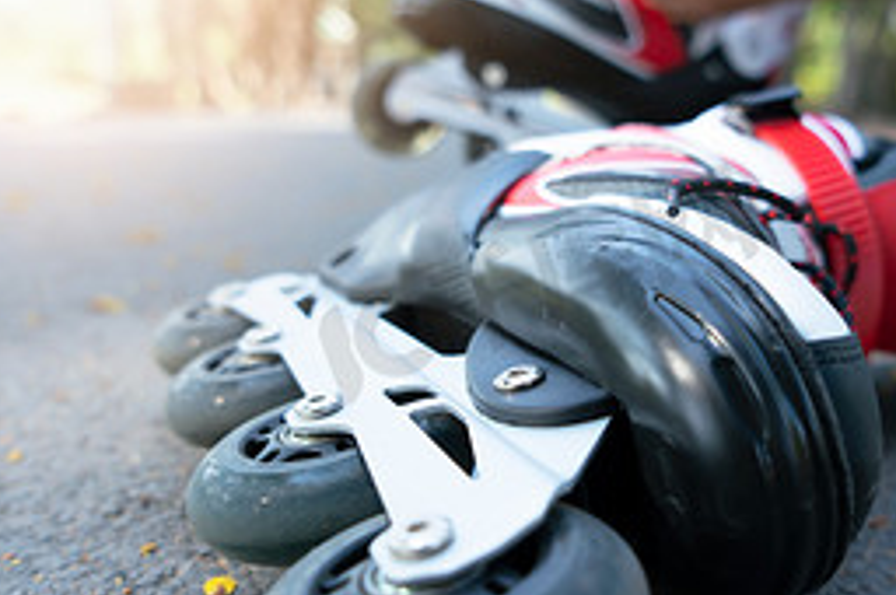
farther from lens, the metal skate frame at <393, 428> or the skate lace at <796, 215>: skate lace
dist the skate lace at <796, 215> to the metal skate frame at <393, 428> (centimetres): 14.0
